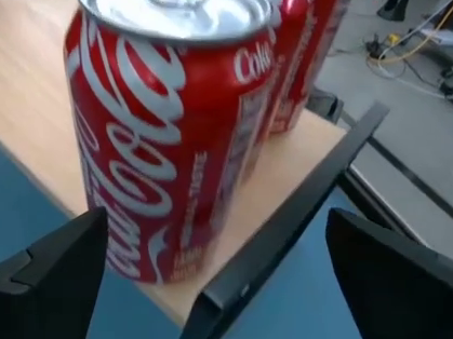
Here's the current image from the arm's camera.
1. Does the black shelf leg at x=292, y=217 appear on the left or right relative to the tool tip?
right
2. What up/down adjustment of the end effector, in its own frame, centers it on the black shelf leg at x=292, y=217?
down: 0.026 m
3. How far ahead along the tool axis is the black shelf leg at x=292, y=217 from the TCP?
0.051 m
